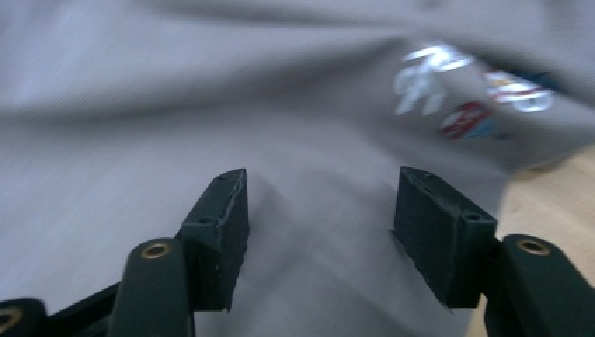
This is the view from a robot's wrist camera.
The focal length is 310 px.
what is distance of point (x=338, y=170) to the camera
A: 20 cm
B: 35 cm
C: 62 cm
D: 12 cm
D
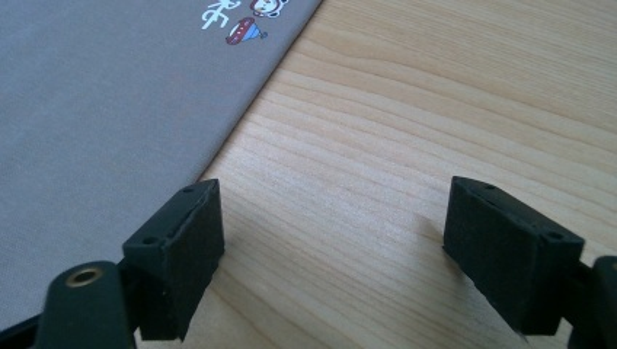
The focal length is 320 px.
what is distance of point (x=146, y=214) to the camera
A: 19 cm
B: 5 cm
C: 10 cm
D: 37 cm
C
